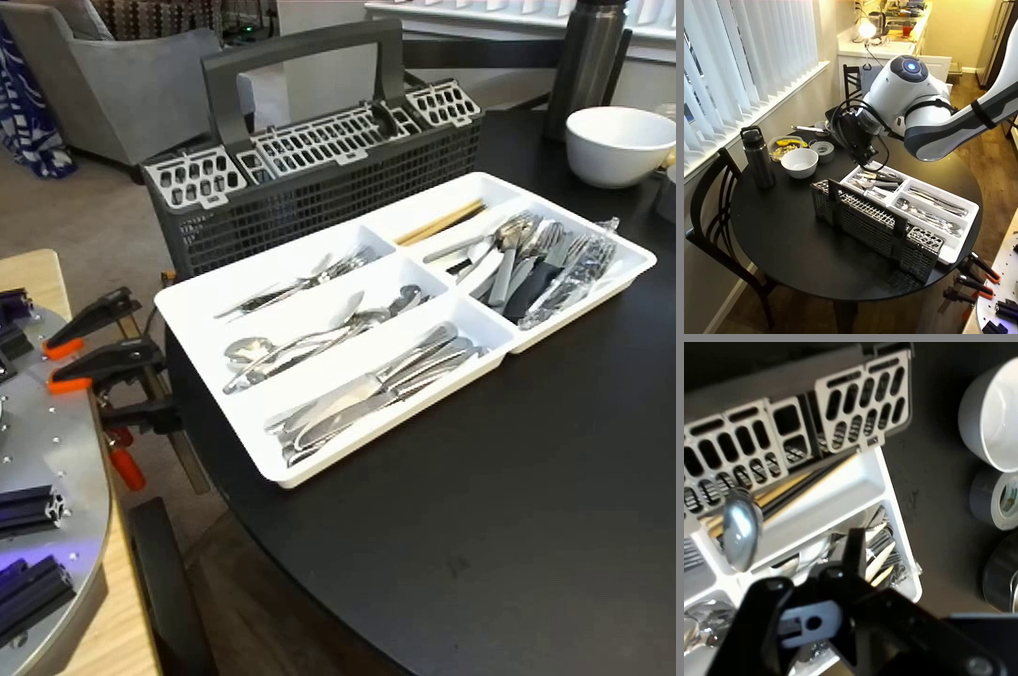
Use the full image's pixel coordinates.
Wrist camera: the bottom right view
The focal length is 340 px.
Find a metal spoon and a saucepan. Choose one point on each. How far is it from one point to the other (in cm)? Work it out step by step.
Metal spoon: pixel (742, 527), depth ≈ 23.3 cm
Saucepan: pixel (999, 581), depth ≈ 67.5 cm
Offset across the image ≈ 33.6 cm
Depth offset = 67.5 − 23.3 = 44.2 cm
Distance = √(offset across the image² + depth offset²) = √(33.6² + 44.2²) = 55.5 cm
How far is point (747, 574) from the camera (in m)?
0.387
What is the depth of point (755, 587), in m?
0.107
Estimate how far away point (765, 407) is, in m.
0.235
